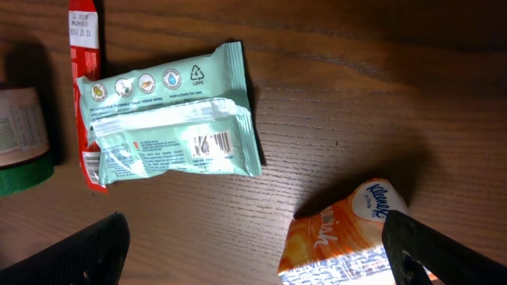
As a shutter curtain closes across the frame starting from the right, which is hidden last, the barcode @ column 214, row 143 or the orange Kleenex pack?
the barcode
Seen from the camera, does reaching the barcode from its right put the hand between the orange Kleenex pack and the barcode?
yes
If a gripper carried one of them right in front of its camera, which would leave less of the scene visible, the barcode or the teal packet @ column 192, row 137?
the teal packet
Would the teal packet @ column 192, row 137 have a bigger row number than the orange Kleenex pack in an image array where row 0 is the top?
no
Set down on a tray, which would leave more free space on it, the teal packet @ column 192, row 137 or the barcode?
the barcode
